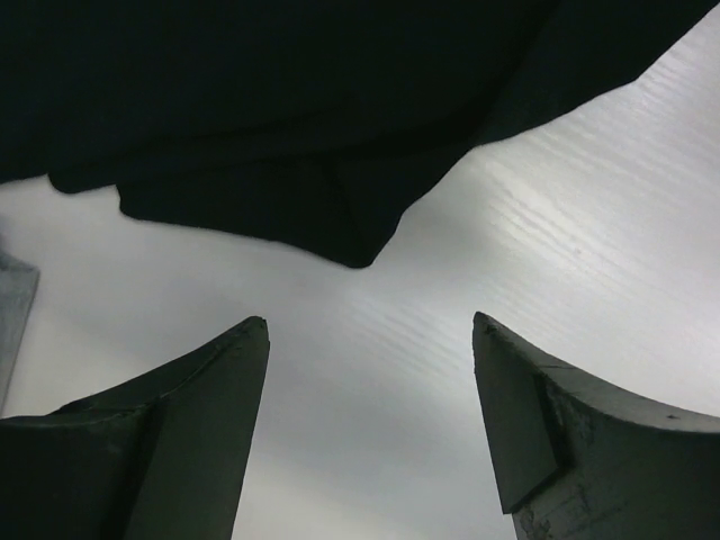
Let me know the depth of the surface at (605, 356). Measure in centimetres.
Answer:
I'd estimate 19.2 centimetres.
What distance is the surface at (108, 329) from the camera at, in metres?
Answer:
0.217 metres, roughly.
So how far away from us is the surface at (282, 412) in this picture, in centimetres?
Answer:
It's roughly 21.7 centimetres from the lens.
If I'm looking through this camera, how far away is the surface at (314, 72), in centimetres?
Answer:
Approximately 16.8 centimetres.
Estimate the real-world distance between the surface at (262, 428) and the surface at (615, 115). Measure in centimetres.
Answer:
Somewhere around 21.0 centimetres.
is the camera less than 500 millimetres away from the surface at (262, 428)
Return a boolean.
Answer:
true
